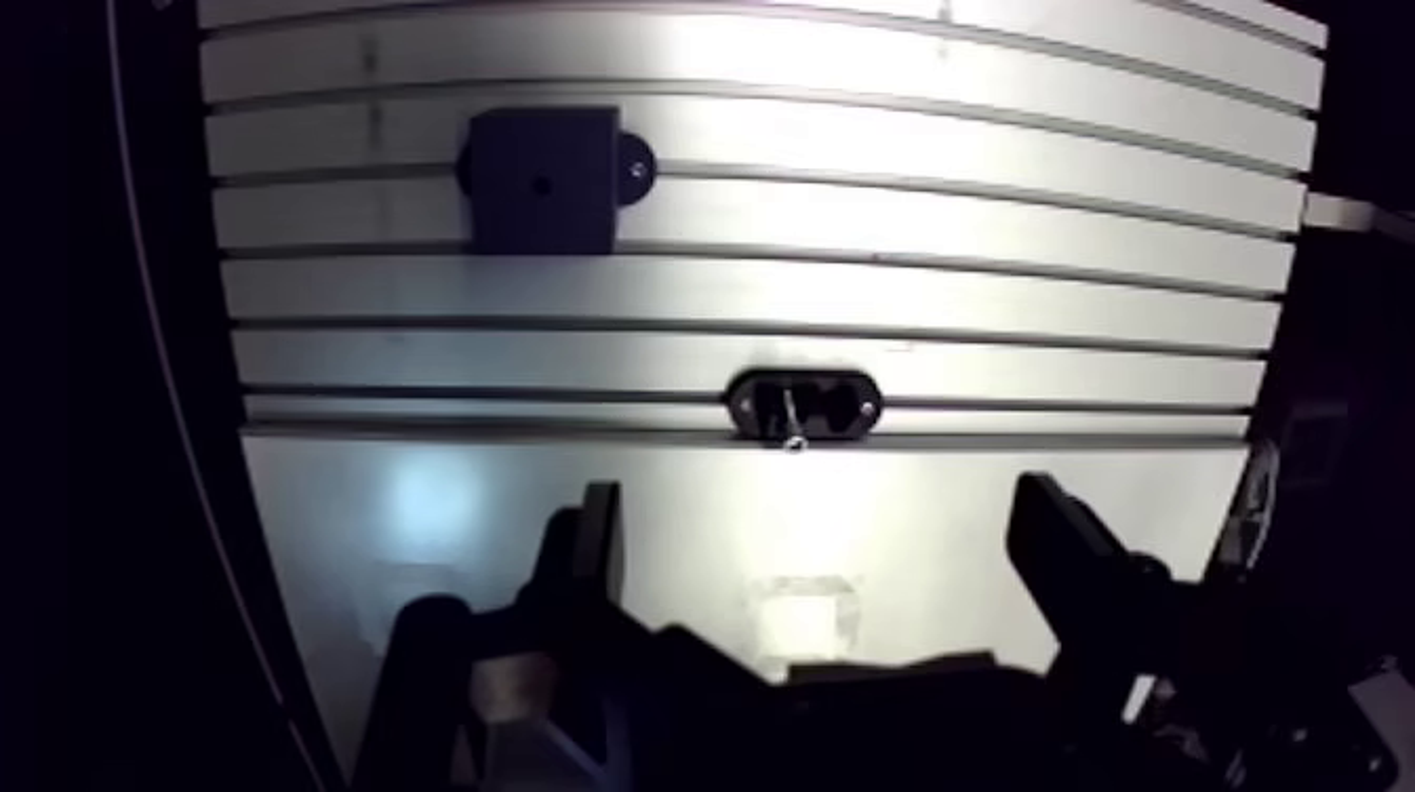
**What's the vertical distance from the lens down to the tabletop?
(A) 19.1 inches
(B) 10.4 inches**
(A)

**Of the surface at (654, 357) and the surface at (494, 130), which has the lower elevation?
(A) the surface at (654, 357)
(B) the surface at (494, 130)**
(A)

